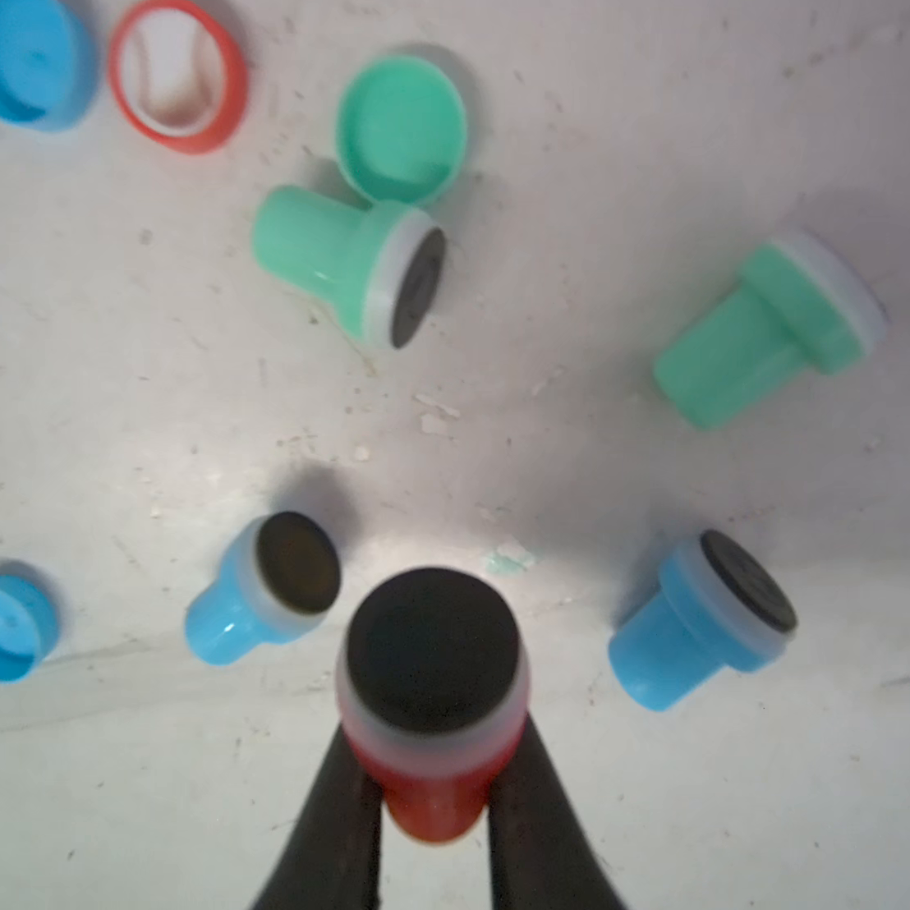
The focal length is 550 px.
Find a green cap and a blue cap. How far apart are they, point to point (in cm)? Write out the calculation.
Green cap: pixel (401, 128), depth ≈ 11.4 cm
Blue cap: pixel (27, 52), depth ≈ 11.9 cm
Gap across the image ≈ 8.3 cm
Depth gap = 11.9 − 11.4 = 0.5 cm
Total distance = √(gap across the image² + depth gap²) = √(8.3² + 0.5²) = 8.3 cm
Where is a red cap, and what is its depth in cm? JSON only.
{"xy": [179, 73], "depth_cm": 11.2}
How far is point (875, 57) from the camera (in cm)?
10.7
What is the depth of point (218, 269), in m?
0.13
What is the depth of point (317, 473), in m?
0.14
